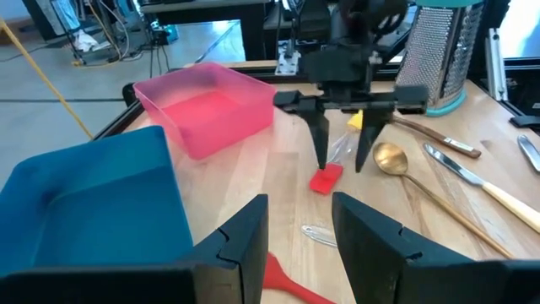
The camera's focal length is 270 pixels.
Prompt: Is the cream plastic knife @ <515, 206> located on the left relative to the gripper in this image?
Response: no

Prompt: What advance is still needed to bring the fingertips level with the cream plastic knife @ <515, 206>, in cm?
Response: About 17.1 cm.

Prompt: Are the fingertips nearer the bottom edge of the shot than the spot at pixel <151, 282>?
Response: No.

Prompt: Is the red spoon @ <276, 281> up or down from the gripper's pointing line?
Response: It's down in the gripper's frame.

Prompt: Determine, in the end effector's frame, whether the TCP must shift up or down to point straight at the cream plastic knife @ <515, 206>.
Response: You'd move down.

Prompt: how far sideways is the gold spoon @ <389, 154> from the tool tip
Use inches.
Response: I'd say 5.9 in to the right.

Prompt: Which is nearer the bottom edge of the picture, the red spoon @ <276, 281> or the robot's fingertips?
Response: The red spoon @ <276, 281> is closer to the bottom edge than the robot's fingertips.

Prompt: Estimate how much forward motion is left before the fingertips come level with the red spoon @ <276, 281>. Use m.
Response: Something like 0.105 m.

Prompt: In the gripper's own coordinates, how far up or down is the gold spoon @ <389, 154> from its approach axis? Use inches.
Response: Move the gripper 2.8 in down.

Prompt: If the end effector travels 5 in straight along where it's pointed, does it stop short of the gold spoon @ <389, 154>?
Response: yes

